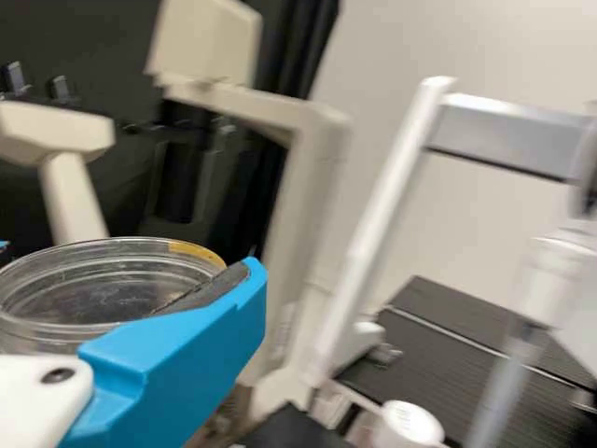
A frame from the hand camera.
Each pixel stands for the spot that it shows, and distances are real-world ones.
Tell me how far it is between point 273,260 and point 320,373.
about 4.3 inches
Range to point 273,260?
about 12.1 inches
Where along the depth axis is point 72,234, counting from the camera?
about 17.2 inches
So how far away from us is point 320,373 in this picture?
about 13.6 inches
